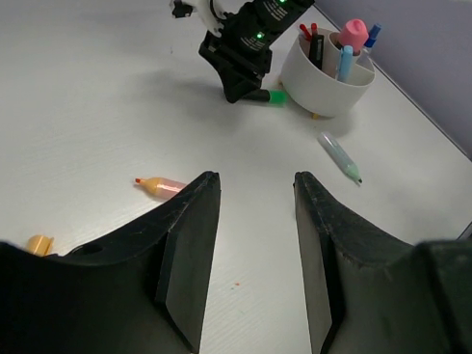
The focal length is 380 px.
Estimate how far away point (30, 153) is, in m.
0.415
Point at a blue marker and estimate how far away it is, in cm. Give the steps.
Position in the image: (346, 64)
Opposite edges: (342, 81), (348, 45)
Size in pixels = sqrt((348 - 342)^2 + (81 - 45)^2) = 36 px
True size ≈ 5.8 cm
Depth = focal length * true size / size in pixels = 380 * 5.8 / 36 = 61.2 cm
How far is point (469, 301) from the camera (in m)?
0.031
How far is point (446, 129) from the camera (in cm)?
85.1
